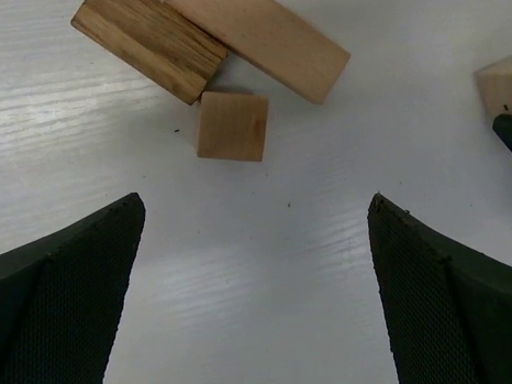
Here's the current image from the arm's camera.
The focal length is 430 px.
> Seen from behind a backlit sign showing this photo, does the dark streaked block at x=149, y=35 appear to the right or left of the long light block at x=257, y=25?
Right
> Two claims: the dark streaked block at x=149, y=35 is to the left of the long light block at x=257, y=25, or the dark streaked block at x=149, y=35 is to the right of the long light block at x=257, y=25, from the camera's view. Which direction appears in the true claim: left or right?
Left
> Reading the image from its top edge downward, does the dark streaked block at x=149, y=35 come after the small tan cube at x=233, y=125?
No
